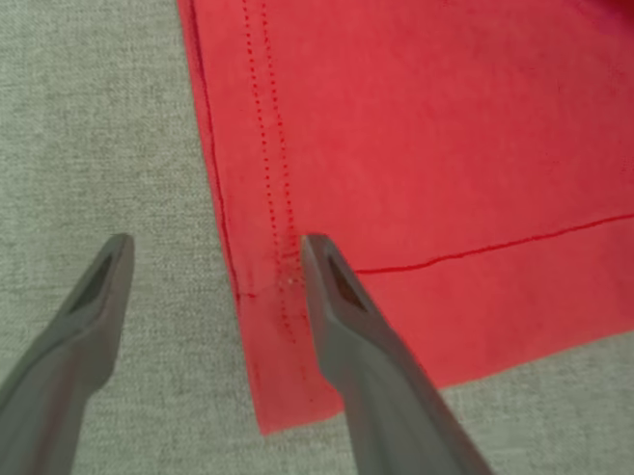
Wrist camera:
> Relative to the camera, is point (518,227) nearer than point (207,394)? Reply YES or NO.
NO.
> At what distance from the camera does point (207,41) appear?
Approx. 114mm.
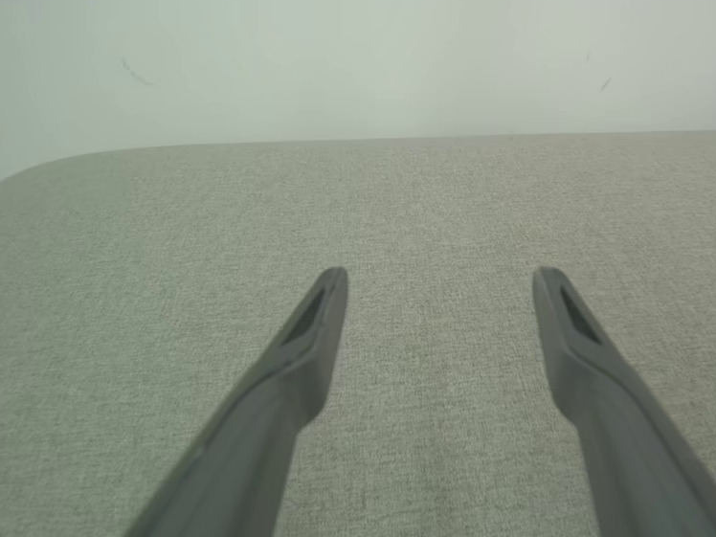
> Relative to the camera, is point (390,111) nearer than point (459,223)? Reply YES or NO.
NO.
> At what distance from the camera does point (66,328) appear?
Approx. 272mm.
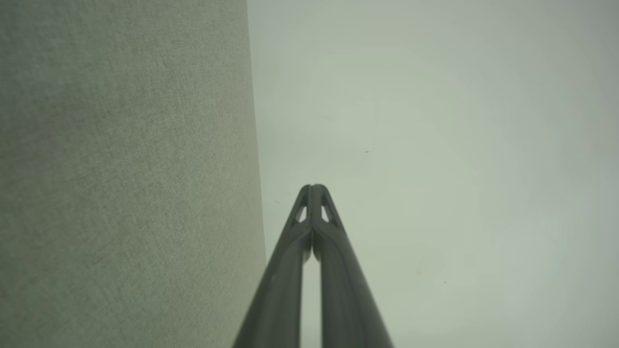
> Relative to the camera, is point (498,55) nearer than point (81,55)? Reply YES or NO.
NO.
> At what distance from the camera does point (561,57) appear?
Approx. 427mm.
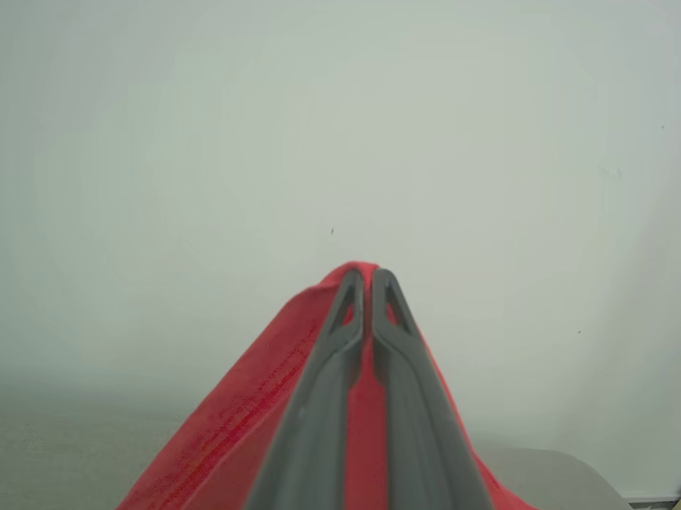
> Relative to the camera, is point (369,85) nearer than point (577,195)? Reply YES or NO.
YES.
> At what distance from the camera does point (91,97) appear?
Approx. 407mm.
